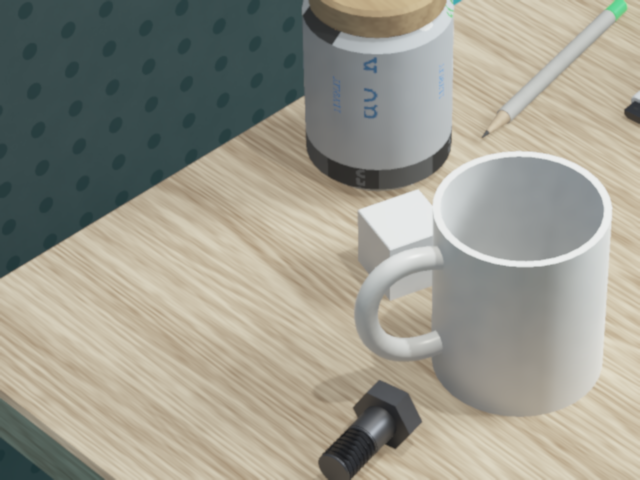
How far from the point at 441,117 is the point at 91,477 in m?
0.240

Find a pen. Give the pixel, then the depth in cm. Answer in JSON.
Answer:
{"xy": [557, 65], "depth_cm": 135.5}

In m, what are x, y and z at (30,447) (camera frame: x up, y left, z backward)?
(-0.088, 0.123, -1.203)

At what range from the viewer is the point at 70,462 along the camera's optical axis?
1.181 m

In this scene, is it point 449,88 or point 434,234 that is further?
point 449,88

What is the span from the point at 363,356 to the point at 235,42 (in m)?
0.495

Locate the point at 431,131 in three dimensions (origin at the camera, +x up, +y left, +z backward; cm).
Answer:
(4.9, -5.0, -127.9)

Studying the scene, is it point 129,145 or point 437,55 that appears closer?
point 437,55

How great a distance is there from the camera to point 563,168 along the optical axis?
1.179 metres

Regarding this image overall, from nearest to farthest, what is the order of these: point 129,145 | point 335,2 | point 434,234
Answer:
point 434,234 → point 335,2 → point 129,145

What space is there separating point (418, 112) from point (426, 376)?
131 mm

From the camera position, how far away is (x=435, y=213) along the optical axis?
115.6 cm

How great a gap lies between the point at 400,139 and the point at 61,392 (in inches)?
7.70

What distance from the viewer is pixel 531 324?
1.150 meters

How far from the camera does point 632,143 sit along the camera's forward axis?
132.0cm

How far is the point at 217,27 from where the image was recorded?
1.656 meters

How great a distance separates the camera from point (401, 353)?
1.180m

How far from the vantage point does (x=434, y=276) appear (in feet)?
3.847
